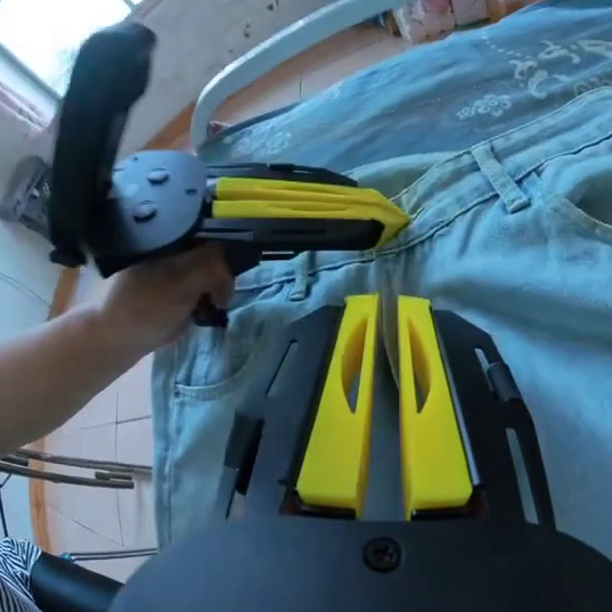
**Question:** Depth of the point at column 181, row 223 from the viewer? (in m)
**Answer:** 0.150

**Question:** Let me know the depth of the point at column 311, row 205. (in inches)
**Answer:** 6.7

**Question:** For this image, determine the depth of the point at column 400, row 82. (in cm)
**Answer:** 27.5

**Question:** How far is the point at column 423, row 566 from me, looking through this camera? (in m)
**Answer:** 0.039

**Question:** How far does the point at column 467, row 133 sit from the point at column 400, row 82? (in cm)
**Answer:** 11.1

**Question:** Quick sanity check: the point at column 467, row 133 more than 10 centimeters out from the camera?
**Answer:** yes

